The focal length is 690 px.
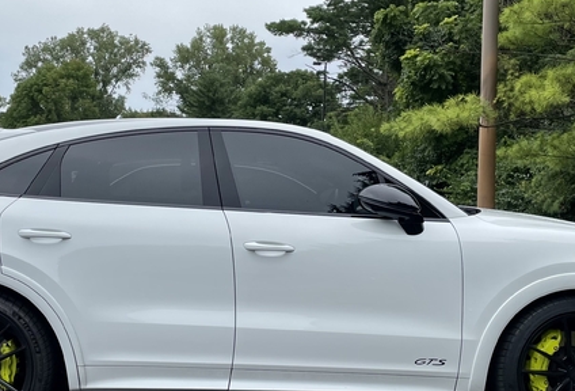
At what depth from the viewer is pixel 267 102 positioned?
51.6 meters

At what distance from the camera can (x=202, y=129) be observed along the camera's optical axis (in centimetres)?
364

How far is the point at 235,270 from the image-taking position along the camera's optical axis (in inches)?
129

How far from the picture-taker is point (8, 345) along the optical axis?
10.9 ft

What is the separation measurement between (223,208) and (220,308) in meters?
0.50

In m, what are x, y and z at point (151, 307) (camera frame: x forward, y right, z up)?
(3.26, -0.66, -0.54)

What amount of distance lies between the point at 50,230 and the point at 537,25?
4.97 metres

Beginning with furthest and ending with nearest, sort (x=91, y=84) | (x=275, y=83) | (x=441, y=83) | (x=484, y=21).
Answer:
(x=91, y=84) > (x=275, y=83) > (x=441, y=83) > (x=484, y=21)

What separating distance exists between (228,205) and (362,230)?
678mm

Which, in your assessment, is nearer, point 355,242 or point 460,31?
point 355,242

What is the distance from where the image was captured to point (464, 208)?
404cm

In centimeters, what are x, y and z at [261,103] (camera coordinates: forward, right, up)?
(5158, -200, 682)

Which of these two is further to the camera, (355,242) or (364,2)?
(364,2)

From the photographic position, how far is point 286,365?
3.29 meters

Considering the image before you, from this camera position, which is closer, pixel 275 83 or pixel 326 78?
pixel 326 78

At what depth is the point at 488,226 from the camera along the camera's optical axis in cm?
354

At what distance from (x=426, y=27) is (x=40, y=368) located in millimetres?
15212

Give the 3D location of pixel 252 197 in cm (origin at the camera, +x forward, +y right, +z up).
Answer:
(347, -18, -1)

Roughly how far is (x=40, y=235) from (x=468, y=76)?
13.9 meters

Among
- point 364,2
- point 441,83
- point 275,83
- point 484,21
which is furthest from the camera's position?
point 275,83

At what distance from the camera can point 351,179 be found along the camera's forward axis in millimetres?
3583

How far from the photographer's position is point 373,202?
334 cm

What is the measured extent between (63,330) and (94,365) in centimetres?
23
